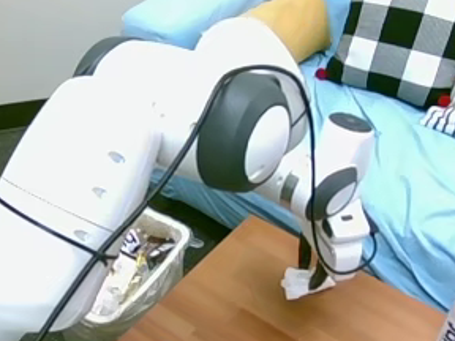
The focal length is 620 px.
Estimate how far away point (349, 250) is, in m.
0.981
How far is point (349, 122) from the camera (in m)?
0.907
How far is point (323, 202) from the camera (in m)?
0.872
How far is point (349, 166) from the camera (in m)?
0.900
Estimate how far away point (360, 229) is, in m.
0.972
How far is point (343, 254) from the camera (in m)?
0.981
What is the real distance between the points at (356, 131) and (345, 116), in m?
0.045
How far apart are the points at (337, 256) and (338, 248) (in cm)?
1.3
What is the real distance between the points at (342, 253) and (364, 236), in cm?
4.4
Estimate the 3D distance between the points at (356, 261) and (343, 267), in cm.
2.3
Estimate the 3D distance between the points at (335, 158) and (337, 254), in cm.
17.0
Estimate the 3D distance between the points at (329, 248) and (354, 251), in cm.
4.9
